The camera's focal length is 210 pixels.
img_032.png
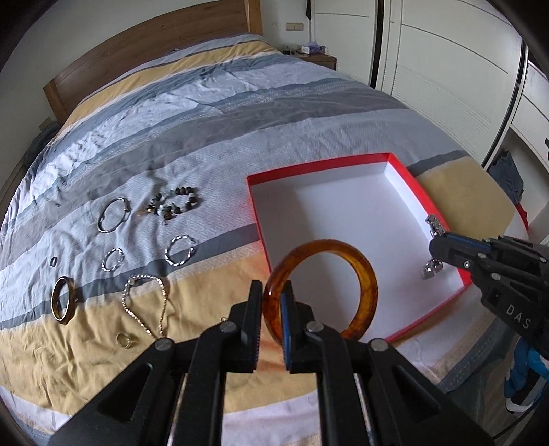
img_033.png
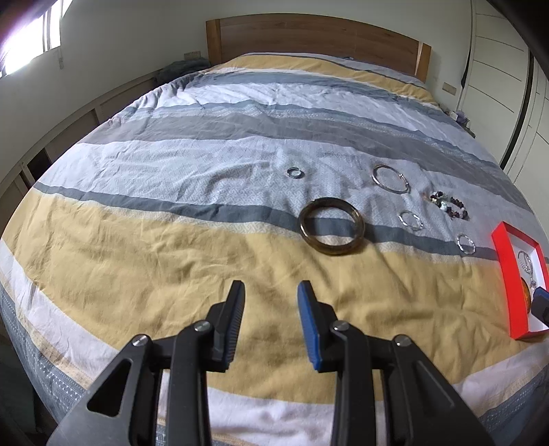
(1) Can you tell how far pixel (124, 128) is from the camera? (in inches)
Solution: about 18.1 inches
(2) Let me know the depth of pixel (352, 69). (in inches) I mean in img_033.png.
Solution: about 38.9 inches
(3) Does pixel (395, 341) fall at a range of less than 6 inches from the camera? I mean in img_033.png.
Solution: yep
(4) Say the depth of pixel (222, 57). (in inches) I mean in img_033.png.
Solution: about 50.9 inches
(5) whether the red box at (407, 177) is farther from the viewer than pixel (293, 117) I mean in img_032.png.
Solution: nope
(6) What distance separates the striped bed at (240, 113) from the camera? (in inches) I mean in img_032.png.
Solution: about 15.9 inches
